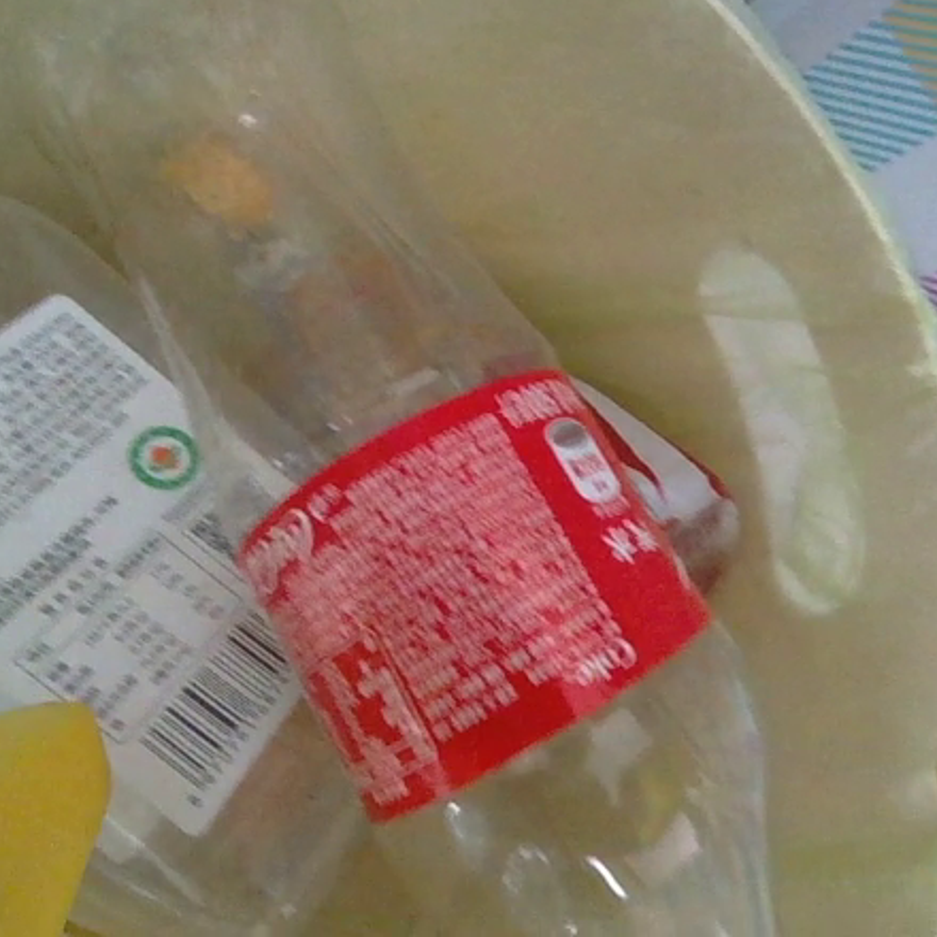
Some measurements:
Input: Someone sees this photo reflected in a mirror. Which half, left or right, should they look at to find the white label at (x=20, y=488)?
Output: right
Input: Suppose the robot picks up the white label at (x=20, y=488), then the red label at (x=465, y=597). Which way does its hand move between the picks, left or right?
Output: right
